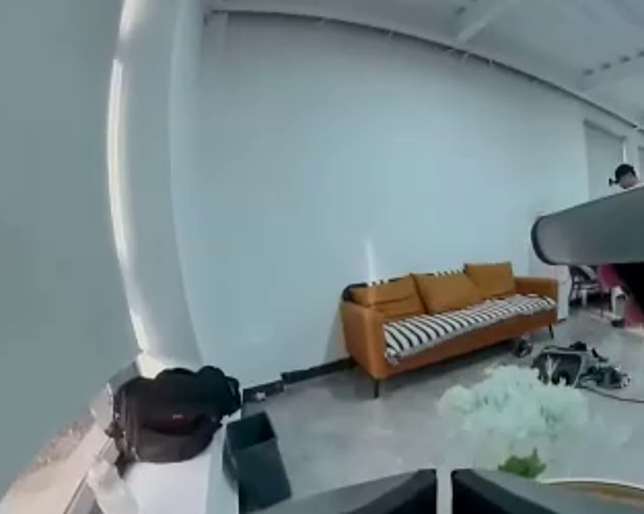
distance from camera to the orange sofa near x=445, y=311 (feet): 7.3
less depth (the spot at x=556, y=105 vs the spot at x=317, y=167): spot at x=317, y=167
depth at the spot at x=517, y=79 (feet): 9.3
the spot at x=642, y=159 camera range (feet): 11.1
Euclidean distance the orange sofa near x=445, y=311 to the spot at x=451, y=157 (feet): 4.8
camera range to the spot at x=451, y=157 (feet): 8.8
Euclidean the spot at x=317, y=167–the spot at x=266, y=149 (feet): 1.3
